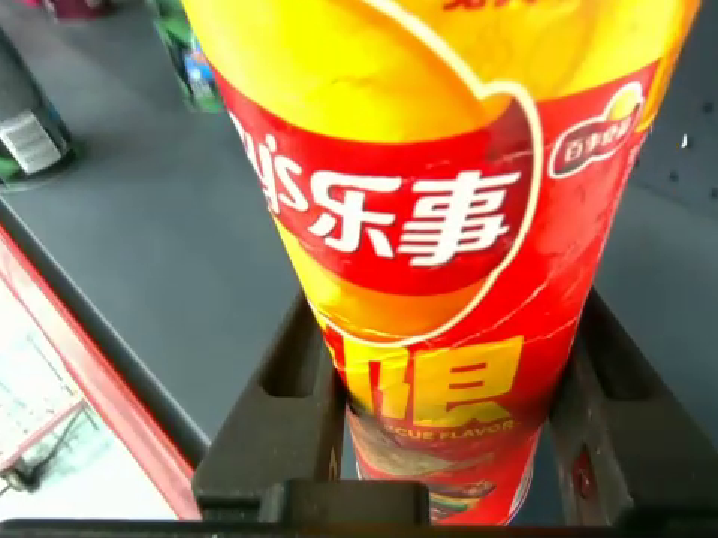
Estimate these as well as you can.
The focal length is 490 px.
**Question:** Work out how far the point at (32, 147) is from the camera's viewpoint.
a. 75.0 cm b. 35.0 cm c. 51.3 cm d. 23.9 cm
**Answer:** b.

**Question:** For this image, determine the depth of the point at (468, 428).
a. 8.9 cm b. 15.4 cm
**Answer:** a.

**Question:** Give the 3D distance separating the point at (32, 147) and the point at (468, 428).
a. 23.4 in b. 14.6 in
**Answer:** b.

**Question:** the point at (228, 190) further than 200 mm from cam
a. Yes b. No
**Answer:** a.

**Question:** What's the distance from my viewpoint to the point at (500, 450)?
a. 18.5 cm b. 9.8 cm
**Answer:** b.

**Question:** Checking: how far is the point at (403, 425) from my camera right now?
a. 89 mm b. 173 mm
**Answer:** a.

